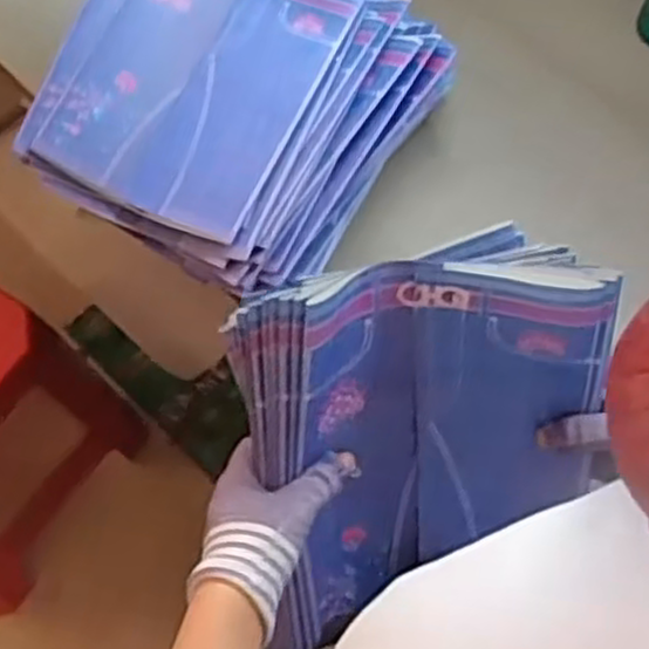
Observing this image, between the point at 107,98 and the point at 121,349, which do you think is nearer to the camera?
the point at 107,98

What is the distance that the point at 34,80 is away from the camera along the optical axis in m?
0.949

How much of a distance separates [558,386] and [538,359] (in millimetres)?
31

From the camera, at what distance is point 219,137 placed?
2.623 feet

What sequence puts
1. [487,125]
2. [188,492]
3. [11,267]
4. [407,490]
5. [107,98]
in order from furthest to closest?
[11,267], [188,492], [487,125], [107,98], [407,490]

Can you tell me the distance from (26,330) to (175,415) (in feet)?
1.642

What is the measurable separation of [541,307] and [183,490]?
110.6cm

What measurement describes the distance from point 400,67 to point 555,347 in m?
0.368

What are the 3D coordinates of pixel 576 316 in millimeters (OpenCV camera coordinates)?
(152, -5, 535)

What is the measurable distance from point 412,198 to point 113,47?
0.317 m

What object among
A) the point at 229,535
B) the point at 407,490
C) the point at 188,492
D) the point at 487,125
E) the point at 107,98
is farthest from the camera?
the point at 188,492

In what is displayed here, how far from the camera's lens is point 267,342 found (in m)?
0.515

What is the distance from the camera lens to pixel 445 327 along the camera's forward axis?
0.565 m

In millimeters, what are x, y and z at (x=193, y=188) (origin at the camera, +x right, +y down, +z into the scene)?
(-115, -121, 783)

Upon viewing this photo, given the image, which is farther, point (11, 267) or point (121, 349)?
point (11, 267)

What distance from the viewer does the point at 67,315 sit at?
2.046m

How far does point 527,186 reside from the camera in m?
0.852

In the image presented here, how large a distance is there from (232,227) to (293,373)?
0.283 meters

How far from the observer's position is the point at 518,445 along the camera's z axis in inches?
23.97

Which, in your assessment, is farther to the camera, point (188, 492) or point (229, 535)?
point (188, 492)

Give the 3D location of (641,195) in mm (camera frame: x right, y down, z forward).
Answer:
(297, -121, 824)

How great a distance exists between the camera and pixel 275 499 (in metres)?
0.539

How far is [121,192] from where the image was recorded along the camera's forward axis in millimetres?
769
